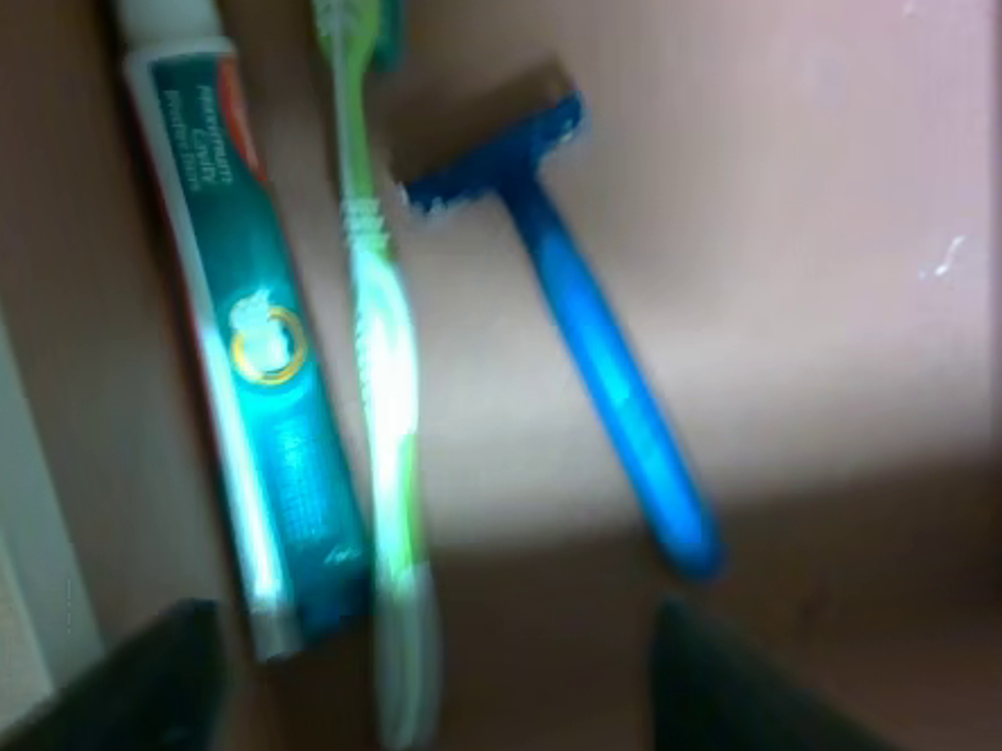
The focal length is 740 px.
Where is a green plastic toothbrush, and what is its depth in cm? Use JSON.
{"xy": [399, 496], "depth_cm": 16.4}
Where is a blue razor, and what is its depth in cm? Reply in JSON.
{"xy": [494, 168], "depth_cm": 15.7}
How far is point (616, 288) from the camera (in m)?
0.167
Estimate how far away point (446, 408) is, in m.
0.169
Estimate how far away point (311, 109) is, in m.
0.153
